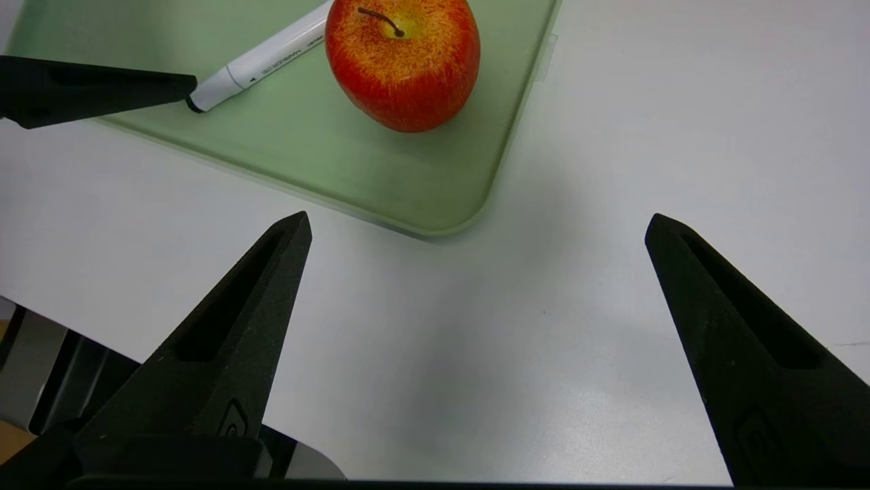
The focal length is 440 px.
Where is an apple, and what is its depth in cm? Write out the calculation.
Position in the image: (403, 43)
Endpoints: (330, 66), (478, 66)
Apparent size = 478 - 330 = 148 px
True size ~ 7.3 cm
Distance = focal length * true size / apparent size = 440 * 7.3 / 148 = 21.7 cm
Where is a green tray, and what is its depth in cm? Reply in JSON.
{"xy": [288, 131], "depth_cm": 28.7}
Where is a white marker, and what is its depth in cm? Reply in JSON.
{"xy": [279, 50], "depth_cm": 27.9}
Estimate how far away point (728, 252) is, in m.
0.23
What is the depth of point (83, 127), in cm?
32.1
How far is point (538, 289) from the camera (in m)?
0.25
